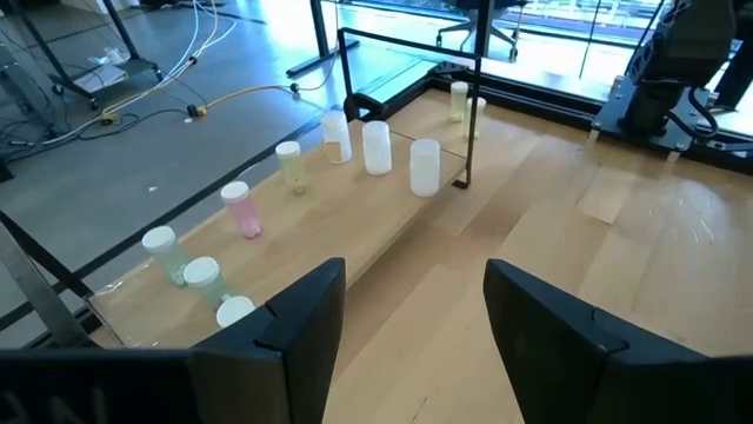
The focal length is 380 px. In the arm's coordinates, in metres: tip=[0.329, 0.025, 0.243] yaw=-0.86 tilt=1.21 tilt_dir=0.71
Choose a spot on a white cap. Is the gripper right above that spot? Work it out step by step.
White cap: at (237, 306)
Spot straight below the gripper: below the picture
Offset right in the picture ≈ -0.116 m
Offset up in the picture ≈ 0.098 m
Picture right, in the arm's axes = (cos(yaw), sin(yaw)) = (cos(-0.86), sin(-0.86)) = (0.652, -0.758)
Picture up, in the arm's axes = (-sin(yaw), cos(yaw)) = (0.758, 0.652)
Move = offset right · picture right + offset up · picture up = -0.116 · (0.652, -0.758) + 0.098 · (0.758, 0.652) = (-0.001, 0.152) m
Target = tip + move = (0.329, 0.025) + (-0.001, 0.152) = (0.328, 0.177) m
Length of the move = √((-0.001)² + 0.152²) = 0.152 m
Lined up (within 0.02 m)? 0.152 ≥ 0.02, so no
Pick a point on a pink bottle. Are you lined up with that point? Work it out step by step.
Pink bottle: at (237, 196)
Spot straight below the gripper: below the picture
Offset right in the picture ≈ -0.153 m
Offset up in the picture ≈ 0.228 m
Picture right, in the arm's axes = (cos(yaw), sin(yaw)) = (cos(-0.86), sin(-0.86)) = (0.652, -0.758)
Picture up, in the arm's axes = (-sin(yaw), cos(yaw)) = (0.758, 0.652)
Move = offset right · picture right + offset up · picture up = -0.153 · (0.652, -0.758) + 0.228 · (0.758, 0.652) = (0.073, 0.265) m
Target = tip + move = (0.329, 0.025) + (0.073, 0.265) = (0.402, 0.290) m
Length of the move = √(0.073² + 0.265²) = 0.275 m
Lined up (within 0.02 m)? 0.275 ≥ 0.02, so no
